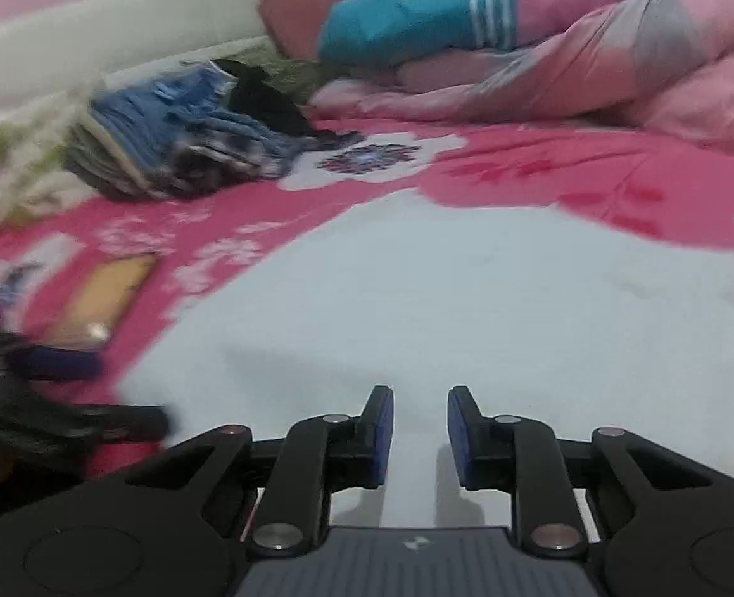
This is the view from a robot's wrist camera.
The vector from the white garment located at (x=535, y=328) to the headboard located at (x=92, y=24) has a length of 102.3 centimetres.
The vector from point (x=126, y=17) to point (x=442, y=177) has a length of 85.2 centimetres.
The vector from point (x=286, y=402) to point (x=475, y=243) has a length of 15.8 centimetres.
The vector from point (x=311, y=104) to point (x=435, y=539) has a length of 75.4 centimetres.
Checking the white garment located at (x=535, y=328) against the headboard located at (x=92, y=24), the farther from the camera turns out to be the headboard.
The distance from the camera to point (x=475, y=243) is 29.2 centimetres.
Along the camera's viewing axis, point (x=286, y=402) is 20.4 centimetres out.
